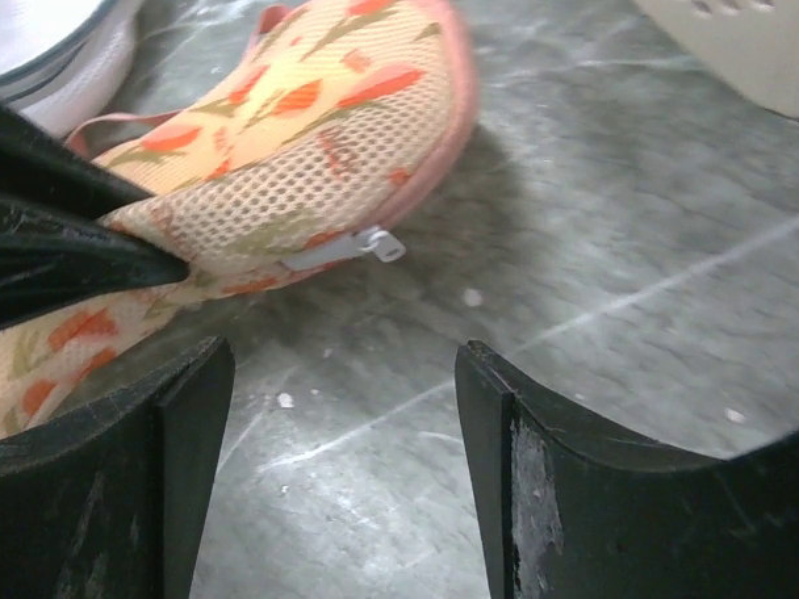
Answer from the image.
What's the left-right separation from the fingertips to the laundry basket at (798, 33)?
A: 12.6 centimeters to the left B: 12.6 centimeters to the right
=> B: 12.6 centimeters to the right
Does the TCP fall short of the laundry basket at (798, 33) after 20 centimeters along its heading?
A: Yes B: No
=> B: No
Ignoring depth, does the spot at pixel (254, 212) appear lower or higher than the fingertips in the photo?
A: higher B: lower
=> A: higher
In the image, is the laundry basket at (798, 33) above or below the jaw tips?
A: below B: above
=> B: above
